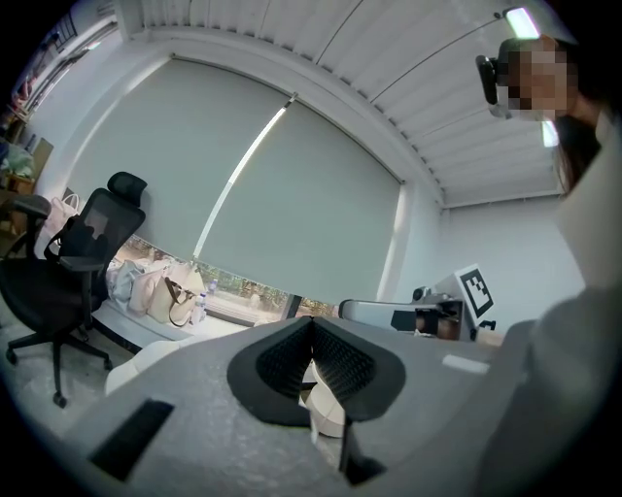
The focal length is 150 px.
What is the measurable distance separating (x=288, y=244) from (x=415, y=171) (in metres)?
1.914

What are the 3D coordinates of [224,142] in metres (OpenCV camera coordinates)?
(-0.668, -0.801, 0.930)

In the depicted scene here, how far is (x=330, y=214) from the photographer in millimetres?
1287

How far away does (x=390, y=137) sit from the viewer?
1341mm

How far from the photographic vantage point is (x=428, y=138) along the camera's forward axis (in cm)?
127.0

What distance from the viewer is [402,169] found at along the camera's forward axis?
1632 mm

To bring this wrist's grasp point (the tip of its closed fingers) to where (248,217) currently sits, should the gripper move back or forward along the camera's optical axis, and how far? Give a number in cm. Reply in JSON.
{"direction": "forward", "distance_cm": 90.3}

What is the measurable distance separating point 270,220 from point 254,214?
0.131 m

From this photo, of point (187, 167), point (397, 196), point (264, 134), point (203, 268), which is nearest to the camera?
point (187, 167)

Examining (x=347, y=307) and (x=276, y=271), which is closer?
(x=347, y=307)

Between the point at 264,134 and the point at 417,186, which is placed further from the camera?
the point at 417,186

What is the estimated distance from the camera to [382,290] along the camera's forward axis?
1.498 metres

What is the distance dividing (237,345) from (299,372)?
54mm

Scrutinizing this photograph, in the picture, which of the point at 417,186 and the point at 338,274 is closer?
the point at 338,274

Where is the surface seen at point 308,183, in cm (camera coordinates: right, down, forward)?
(-0.3, -51.2, 120.8)

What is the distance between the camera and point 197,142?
84.4cm

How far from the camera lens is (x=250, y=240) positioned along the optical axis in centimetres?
101.4

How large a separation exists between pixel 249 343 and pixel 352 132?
1.947 metres

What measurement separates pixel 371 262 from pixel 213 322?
153.7 centimetres

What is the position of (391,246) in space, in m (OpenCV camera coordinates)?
(0.986, 0.030, 1.634)

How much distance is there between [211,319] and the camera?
35.63 inches

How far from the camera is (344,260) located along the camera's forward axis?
1335mm

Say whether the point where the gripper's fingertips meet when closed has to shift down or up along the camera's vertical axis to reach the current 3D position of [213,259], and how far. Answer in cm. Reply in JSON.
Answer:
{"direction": "down", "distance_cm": 5.8}

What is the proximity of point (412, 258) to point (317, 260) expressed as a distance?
1.169m

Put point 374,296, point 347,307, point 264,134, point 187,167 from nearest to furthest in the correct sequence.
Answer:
point 347,307 < point 187,167 < point 264,134 < point 374,296

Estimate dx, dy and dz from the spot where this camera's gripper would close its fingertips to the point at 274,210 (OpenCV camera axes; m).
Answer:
(-0.269, -0.308, 0.980)

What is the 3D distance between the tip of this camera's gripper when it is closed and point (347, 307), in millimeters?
45
